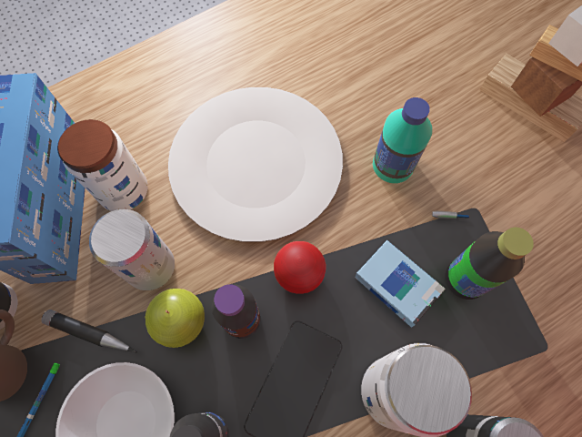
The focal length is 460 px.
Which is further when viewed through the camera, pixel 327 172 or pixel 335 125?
pixel 335 125

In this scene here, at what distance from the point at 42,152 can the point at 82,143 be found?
5.2 cm

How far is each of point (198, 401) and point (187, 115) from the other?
0.41m

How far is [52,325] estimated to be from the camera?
57.2 centimetres

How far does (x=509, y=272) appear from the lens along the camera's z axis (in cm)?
49.1

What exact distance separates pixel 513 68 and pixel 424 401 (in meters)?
0.52

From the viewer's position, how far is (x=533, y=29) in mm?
759

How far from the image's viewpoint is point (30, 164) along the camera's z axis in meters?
0.52

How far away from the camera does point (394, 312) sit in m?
0.59

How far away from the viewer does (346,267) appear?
613 millimetres

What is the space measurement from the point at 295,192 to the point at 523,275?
1.052ft

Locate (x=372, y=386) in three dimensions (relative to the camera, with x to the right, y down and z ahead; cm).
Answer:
(8.3, 17.1, 47.4)

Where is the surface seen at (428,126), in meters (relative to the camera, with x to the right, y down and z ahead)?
(0.168, -0.112, 0.565)

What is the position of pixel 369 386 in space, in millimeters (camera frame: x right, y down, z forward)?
(83, 177, 491)

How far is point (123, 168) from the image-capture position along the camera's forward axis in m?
0.56

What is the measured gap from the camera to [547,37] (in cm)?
59.3

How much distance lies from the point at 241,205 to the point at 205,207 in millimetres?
50

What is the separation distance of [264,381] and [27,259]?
11.96 inches

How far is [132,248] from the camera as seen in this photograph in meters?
0.50
